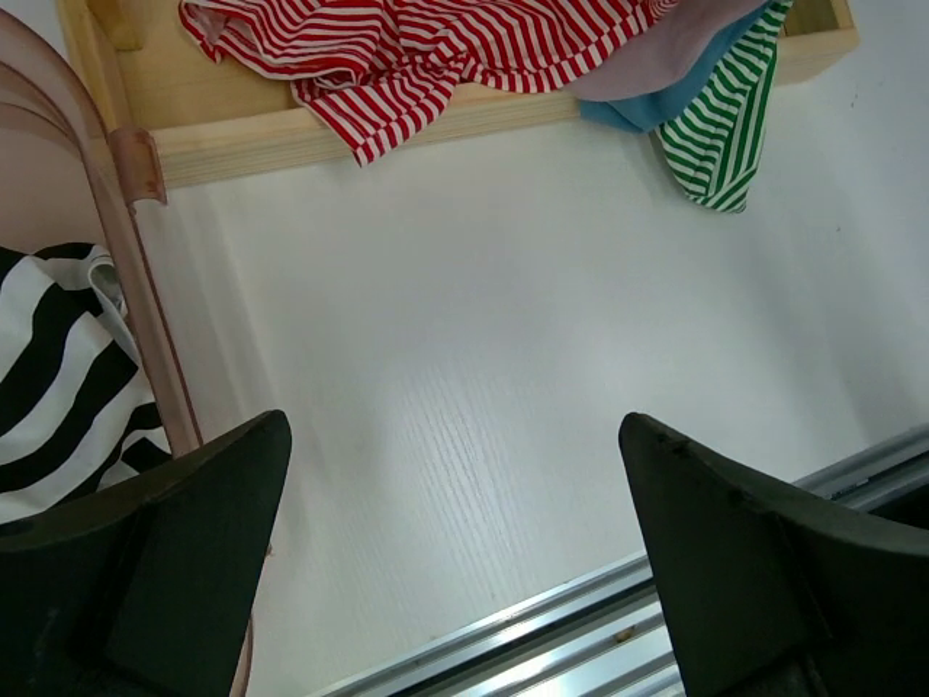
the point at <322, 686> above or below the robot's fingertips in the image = below
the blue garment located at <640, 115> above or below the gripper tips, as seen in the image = above
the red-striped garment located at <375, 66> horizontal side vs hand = left
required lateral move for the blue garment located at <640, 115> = right
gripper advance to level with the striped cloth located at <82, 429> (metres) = 0.076
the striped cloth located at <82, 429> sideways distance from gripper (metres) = 0.199 left
